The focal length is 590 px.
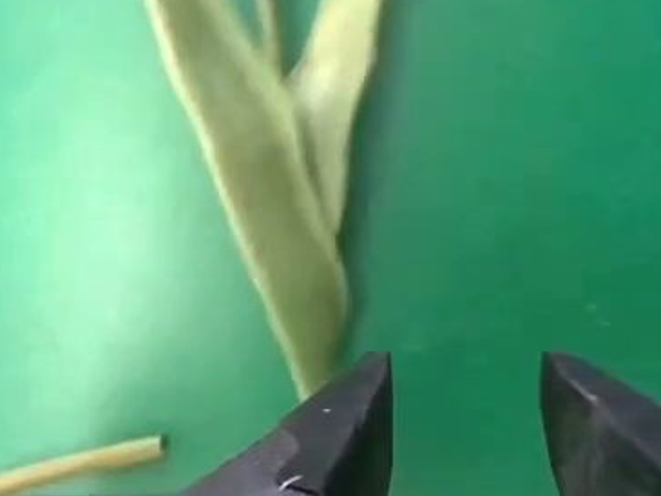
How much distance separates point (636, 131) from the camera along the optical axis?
14.3 cm

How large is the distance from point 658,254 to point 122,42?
137mm

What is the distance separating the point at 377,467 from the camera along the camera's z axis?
0.08 m

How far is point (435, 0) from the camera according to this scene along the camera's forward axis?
0.469 feet

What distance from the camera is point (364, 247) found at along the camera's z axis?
0.14 m

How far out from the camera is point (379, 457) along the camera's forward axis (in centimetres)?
8.4

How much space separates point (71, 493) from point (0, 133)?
0.08 meters

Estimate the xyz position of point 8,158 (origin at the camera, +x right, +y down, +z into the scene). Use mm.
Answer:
(-68, -19, 136)

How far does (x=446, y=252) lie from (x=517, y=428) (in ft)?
0.15

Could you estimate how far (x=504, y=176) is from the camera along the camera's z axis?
0.460 feet

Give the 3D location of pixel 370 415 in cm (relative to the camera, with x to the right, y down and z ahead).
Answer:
(0.6, 2.3, 7.8)

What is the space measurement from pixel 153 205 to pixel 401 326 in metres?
0.06

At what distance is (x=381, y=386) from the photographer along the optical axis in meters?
0.09

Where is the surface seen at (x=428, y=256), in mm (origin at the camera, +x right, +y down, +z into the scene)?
(24, 2, 138)

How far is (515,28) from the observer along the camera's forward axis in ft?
0.47

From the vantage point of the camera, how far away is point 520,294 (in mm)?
138

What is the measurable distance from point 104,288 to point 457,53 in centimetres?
9.8
